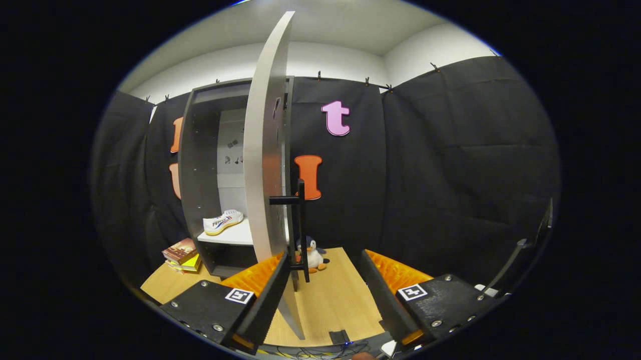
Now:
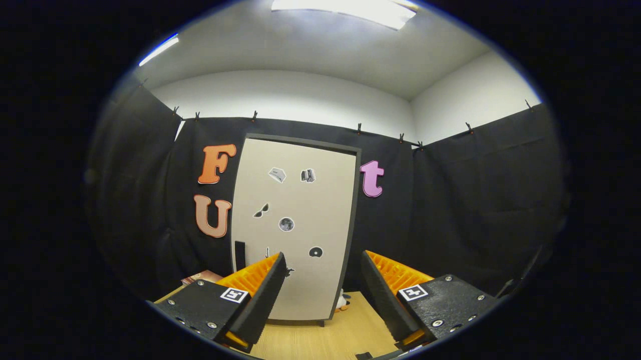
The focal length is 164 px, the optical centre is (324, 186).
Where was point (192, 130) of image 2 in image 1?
[162, 111]
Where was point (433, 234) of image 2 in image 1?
[412, 175]
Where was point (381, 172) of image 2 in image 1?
[346, 111]
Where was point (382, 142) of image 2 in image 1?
[345, 85]
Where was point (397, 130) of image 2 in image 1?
[364, 76]
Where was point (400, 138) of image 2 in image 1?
[366, 81]
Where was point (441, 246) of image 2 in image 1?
[423, 189]
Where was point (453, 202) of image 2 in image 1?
[430, 139]
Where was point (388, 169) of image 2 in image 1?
[354, 109]
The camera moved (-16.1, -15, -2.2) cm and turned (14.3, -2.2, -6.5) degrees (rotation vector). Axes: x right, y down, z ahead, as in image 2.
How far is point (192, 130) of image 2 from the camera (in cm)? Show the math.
Match in image 1: (162, 111)
Lens distortion: too large to triangulate
Estimated depth: about 86.5 cm
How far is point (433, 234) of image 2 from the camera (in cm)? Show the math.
Match in image 1: (412, 175)
Lens distortion: too large to triangulate
Estimated depth: about 83.7 cm
